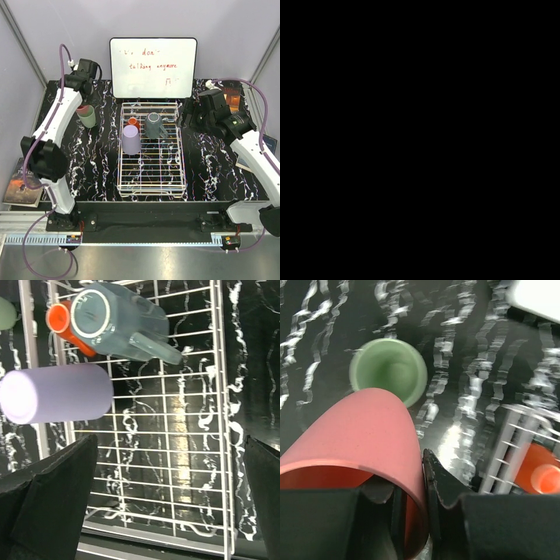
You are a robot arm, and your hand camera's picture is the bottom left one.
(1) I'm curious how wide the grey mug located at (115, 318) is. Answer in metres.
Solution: 0.072 metres
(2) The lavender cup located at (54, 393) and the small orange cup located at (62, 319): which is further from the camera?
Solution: the small orange cup
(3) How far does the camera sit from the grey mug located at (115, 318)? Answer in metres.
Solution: 0.259 metres
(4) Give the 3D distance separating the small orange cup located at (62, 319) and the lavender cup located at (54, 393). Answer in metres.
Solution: 0.111 metres
